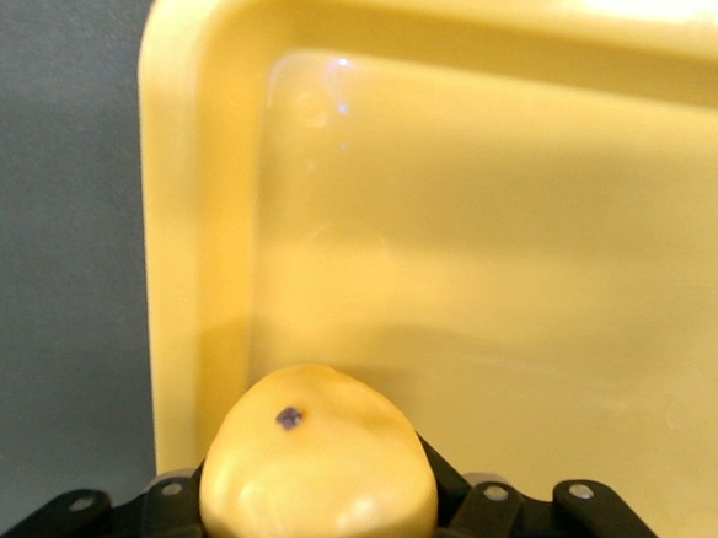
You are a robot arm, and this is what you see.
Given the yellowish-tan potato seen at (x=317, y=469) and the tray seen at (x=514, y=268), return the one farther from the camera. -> the tray
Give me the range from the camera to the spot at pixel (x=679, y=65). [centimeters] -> roughly 13.3 centimeters
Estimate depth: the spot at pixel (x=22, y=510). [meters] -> roughly 0.197 meters
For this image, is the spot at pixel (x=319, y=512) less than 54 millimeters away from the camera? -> no
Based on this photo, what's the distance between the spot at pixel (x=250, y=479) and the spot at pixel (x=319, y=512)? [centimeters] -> roughly 1.7 centimeters
